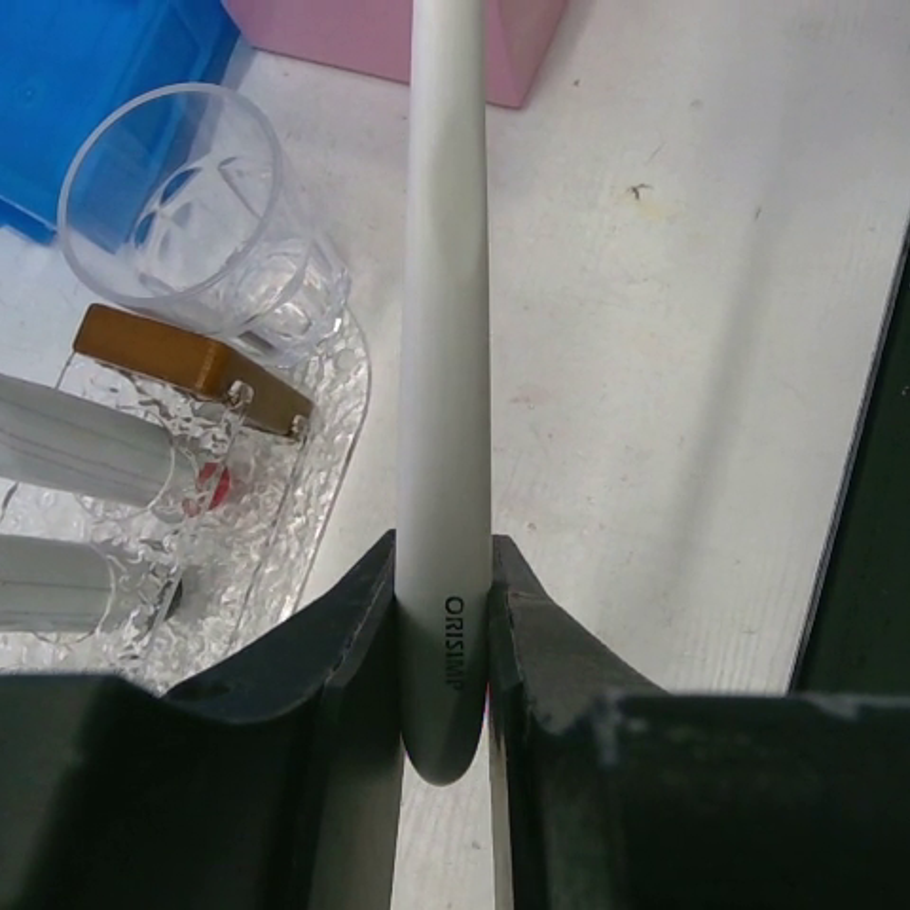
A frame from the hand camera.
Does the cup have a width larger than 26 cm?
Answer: no
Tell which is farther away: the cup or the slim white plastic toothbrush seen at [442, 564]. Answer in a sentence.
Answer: My answer is the cup.
